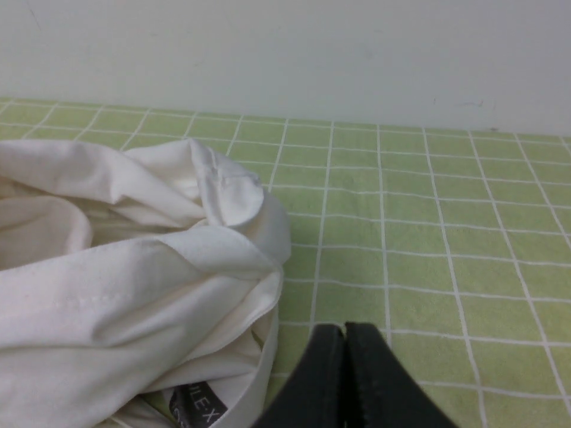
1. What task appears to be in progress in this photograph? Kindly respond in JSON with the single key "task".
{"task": "handling a piece of white fabric"}
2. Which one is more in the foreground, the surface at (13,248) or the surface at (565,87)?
The surface at (13,248) is closer.
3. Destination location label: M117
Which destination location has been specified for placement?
Location M117
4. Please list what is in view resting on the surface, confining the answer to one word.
Fabric
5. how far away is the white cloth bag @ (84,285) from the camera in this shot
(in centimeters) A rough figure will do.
Around 23 centimetres.
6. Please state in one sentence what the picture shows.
The picture shows crumpled white fabric, with a small dark object partly visible beneath it, on a green surface marked with a grid of pale lines, and a dark gripper at the bottom edge.
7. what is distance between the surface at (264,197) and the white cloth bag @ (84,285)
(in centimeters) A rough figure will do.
About 12 centimetres, straight-line.
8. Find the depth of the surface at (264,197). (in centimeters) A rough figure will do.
About 32 centimetres from the camera.
